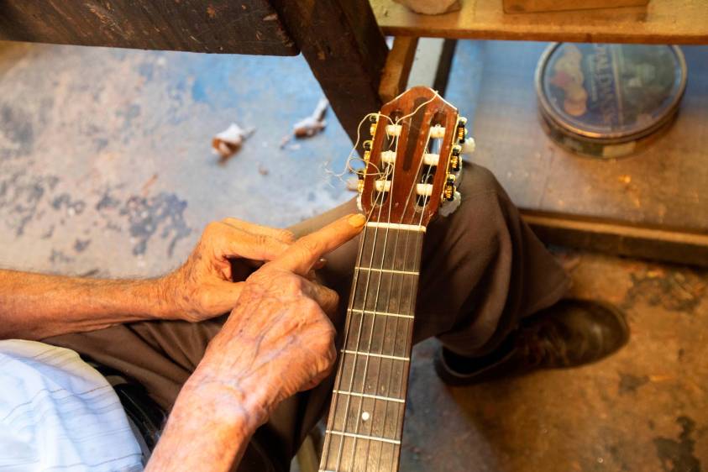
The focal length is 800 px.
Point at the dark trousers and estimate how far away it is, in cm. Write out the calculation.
Pixel: (448, 308)
Edges: (49, 342), (549, 254)
Size in the image = √((549 - 49)² + (342 - 254)²) = 508 px
True size ≈ 50.0 cm
Distance from the camera = focal length × true size / size in the image = 800 × 50.0 / 508 = 78.7 cm
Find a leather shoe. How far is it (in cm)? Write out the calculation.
Pixel: (543, 343)
Edges: (437, 375), (626, 320)
Size in the image = √((626 - 437)² + (375 - 320)²) = 197 px
True size ≈ 25.1 cm
Distance from the camera = focal length × true size / size in the image = 800 × 25.1 / 197 = 101.9 cm
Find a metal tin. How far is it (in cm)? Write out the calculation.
Pixel: (608, 95)
Edges: (539, 103), (685, 86)
Size in the image = √((685 - 539)² + (103 - 86)²) = 147 px
True size ≈ 18.8 cm
Distance from the camera = focal length × true size / size in the image = 800 × 18.8 / 147 = 102.3 cm
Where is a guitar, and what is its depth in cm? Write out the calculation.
Pixel: (390, 275)
Edges: (353, 469), (423, 90)
Size in the image = √((423 - 353)² + (469 - 90)²) = 385 px
True size ≈ 34.2 cm
Distance from the camera = focal length × true size / size in the image = 800 × 34.2 / 385 = 71.1 cm
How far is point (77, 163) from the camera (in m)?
1.346
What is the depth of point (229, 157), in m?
1.279
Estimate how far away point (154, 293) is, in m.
0.770
